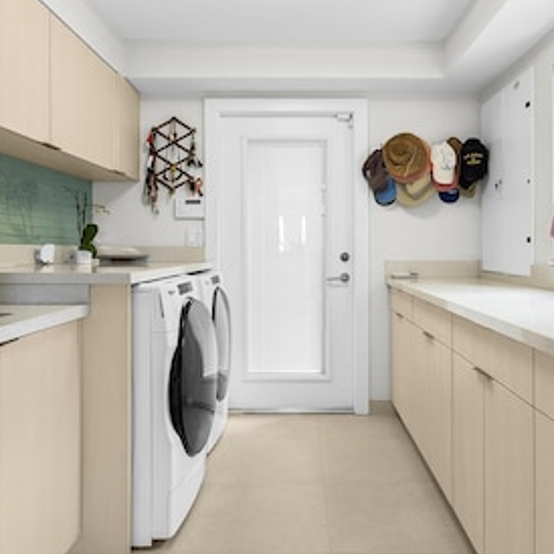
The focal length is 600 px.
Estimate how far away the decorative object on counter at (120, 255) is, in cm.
310.2
